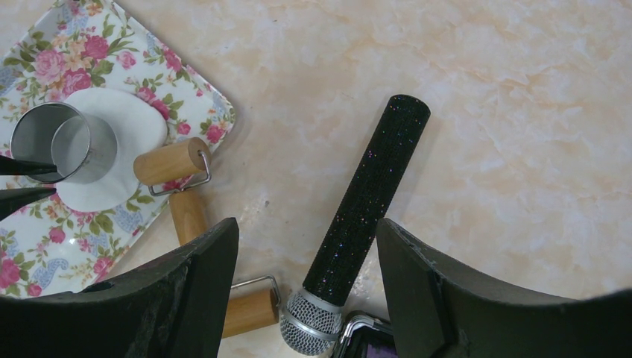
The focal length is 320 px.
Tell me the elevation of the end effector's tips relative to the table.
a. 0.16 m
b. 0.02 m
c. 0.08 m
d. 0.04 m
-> a
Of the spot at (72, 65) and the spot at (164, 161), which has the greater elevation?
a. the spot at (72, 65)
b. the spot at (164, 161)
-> b
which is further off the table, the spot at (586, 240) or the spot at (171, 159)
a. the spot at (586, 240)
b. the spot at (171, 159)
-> b
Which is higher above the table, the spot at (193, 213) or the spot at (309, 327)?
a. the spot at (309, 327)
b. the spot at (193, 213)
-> a
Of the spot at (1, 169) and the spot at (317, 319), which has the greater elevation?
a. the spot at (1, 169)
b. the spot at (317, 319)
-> a
